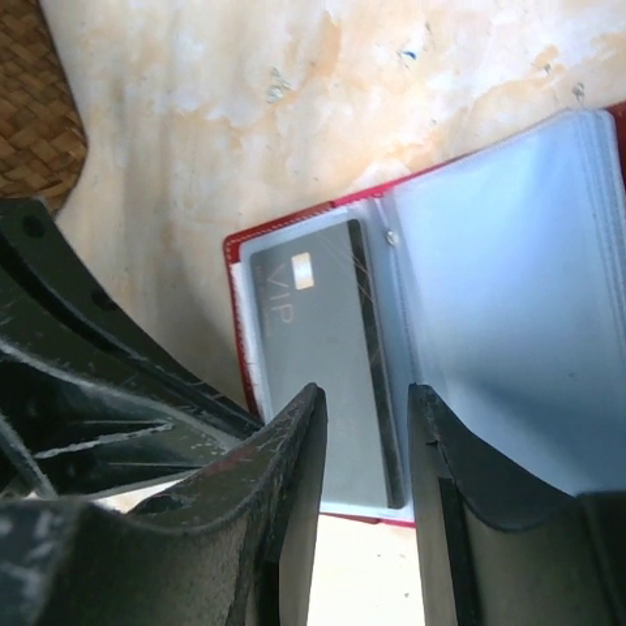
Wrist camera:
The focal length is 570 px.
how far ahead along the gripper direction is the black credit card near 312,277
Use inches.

1.7in

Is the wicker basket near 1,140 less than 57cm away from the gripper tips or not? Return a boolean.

true

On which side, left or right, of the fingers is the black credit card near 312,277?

left

